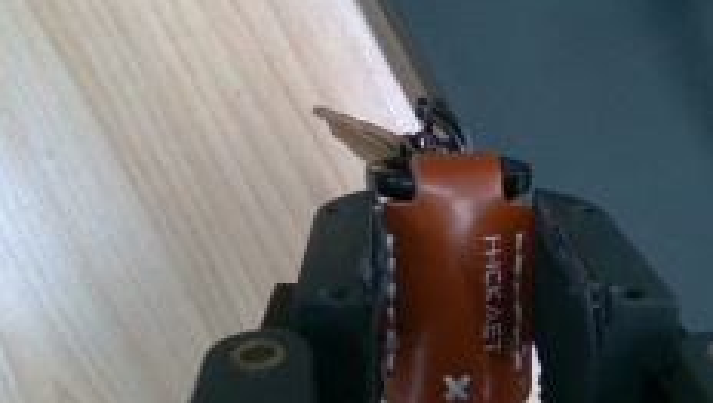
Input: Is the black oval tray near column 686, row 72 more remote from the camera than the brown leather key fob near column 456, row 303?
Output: Yes
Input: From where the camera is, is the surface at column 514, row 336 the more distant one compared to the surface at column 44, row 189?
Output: No
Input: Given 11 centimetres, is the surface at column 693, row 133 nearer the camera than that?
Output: No
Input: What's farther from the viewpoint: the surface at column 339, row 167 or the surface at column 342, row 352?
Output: Of the pair the surface at column 339, row 167 and the surface at column 342, row 352, the one farther out is the surface at column 339, row 167.
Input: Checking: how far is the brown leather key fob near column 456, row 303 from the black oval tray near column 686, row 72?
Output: As the crow flies, the brown leather key fob near column 456, row 303 to the black oval tray near column 686, row 72 is 18.7 centimetres.
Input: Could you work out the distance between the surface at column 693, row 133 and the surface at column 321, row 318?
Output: In the real scene, the surface at column 693, row 133 and the surface at column 321, row 318 are separated by 20.2 centimetres, point to point.
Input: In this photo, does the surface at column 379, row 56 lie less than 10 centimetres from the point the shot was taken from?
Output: No
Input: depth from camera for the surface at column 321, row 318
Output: By my estimate, the surface at column 321, row 318 is 7.3 centimetres from the camera.
